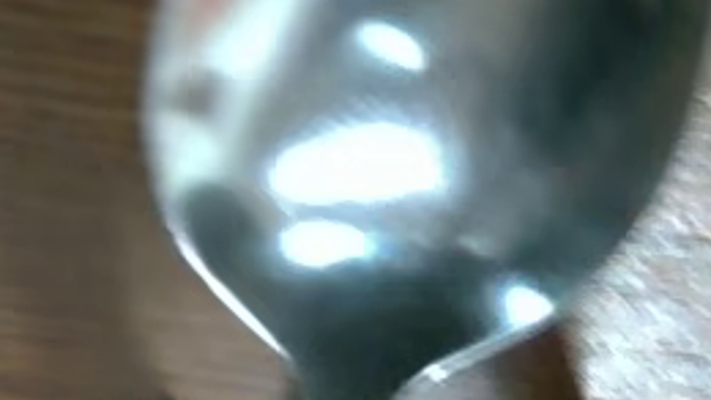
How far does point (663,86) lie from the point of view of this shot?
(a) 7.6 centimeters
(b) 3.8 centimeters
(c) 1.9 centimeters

a

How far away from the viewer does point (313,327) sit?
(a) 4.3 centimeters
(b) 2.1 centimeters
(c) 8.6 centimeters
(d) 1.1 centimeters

c

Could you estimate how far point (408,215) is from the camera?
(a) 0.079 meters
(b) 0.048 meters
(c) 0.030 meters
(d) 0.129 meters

a

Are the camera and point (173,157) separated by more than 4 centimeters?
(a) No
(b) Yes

b

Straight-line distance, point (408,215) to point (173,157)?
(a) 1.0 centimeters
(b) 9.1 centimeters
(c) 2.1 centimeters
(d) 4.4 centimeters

c

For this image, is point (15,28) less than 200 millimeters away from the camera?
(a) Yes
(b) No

a

